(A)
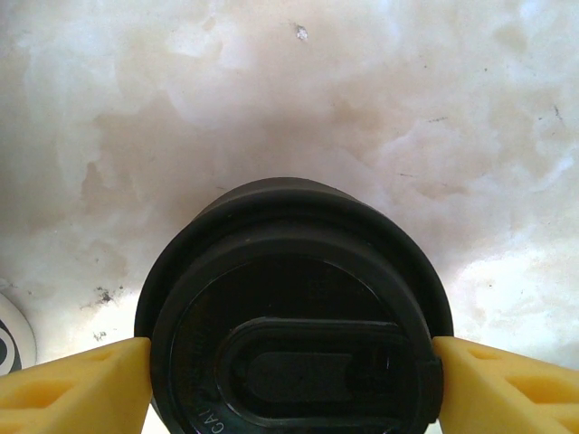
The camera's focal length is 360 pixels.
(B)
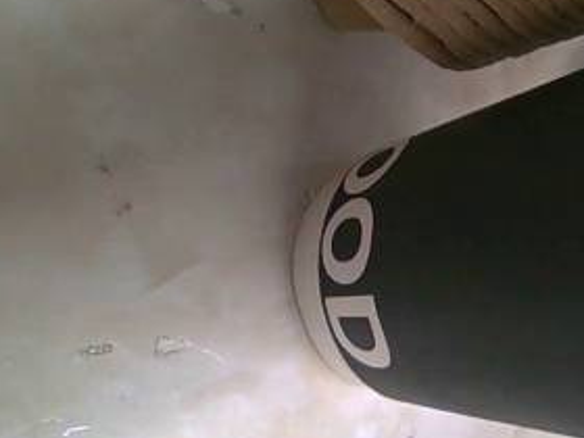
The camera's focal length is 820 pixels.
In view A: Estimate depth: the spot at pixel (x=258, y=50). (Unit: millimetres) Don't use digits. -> One hundred thirty millimetres
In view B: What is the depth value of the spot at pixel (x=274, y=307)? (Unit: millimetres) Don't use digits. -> One hundred ninety-eight millimetres
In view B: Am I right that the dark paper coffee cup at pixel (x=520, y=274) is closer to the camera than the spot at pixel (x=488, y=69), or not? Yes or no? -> Yes
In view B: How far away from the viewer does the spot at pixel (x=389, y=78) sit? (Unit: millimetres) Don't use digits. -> Two hundred thirty-one millimetres
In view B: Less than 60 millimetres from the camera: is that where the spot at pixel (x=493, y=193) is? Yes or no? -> No
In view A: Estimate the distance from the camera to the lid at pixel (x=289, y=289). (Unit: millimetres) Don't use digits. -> Eighty-three millimetres
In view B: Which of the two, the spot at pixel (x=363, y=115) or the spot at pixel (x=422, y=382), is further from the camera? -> The spot at pixel (x=363, y=115)
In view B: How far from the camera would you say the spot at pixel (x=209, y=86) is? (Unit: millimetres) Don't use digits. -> One hundred ninety-four millimetres
